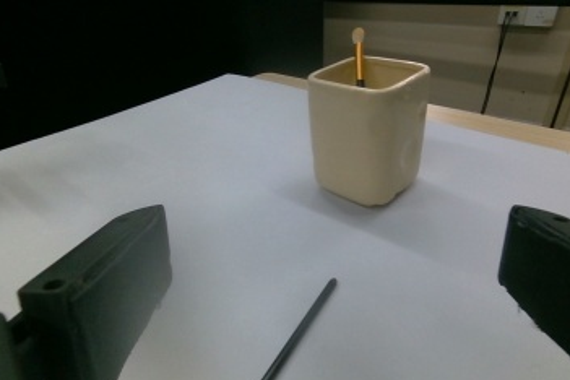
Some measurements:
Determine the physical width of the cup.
Around 3.8 in.

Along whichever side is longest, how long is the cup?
Around 5.5 in.

